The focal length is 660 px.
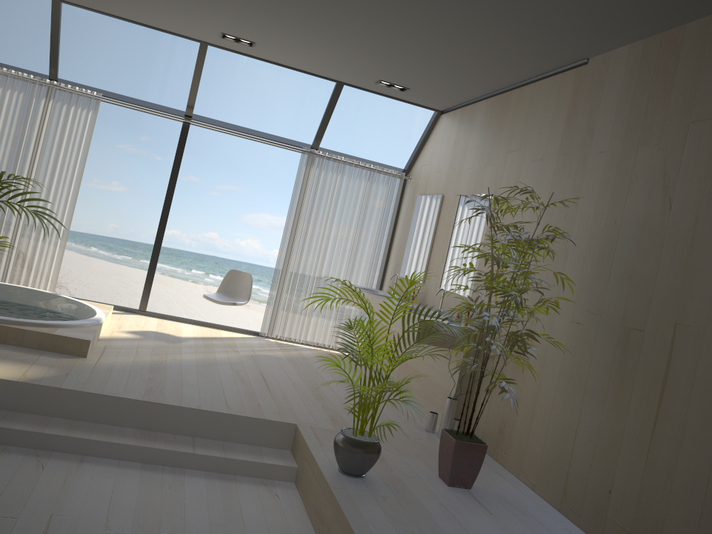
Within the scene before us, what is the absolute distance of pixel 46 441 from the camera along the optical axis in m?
3.59

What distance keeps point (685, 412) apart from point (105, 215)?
1525cm

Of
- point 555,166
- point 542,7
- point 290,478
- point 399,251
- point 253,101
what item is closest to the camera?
point 542,7

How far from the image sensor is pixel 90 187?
51.9 feet

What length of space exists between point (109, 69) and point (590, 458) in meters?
15.2

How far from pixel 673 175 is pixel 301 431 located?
257 centimetres

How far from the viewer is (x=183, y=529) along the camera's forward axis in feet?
10.2

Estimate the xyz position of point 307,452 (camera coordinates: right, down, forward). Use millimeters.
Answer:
(-277, 1062, 3834)

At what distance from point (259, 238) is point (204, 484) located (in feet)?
45.1

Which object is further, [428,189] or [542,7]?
[428,189]

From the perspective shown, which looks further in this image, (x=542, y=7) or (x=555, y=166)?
(x=555, y=166)

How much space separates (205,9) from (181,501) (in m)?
3.66

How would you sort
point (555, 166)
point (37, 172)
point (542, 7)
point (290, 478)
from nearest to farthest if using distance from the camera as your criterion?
1. point (542, 7)
2. point (290, 478)
3. point (555, 166)
4. point (37, 172)

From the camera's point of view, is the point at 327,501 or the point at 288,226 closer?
the point at 327,501

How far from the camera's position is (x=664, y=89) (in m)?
3.56

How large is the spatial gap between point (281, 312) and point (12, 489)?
161 inches

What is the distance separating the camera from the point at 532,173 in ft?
15.6

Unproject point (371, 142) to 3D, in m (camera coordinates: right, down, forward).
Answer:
(0.41, -3.31, 17.24)

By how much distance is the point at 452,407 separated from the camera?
4.66m

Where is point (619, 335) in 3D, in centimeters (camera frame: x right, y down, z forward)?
(140, 36, 354)

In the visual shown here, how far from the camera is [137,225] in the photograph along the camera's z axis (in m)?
16.4

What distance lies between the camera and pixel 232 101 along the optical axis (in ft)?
55.1

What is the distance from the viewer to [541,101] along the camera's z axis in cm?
483
